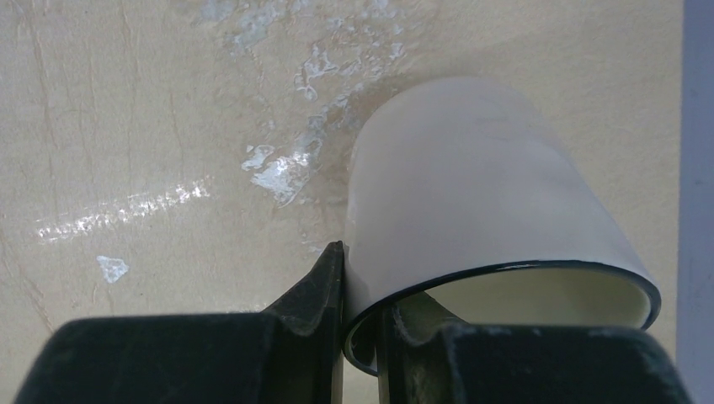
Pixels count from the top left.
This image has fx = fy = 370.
Tell me whether the surface at (543, 263) is closer to the camera than the surface at (106, 89). (Y/N)
Y

The surface at (210, 289) is less than 10 cm from camera, true? (Y/N)
N

depth of the surface at (594, 127)
Tell me briefly.
About 20 cm.

In this photo, does the surface at (124, 150) lie less than 30 cm from the point the shot was taken from? (Y/N)
Y

What's the distance from my viewpoint to the surface at (61, 116)? Tell me briefly.
Roughly 18 cm from the viewpoint.

how about the surface at (263, 91), is it farther than 9.3 cm from the camera
(Y/N)
Y

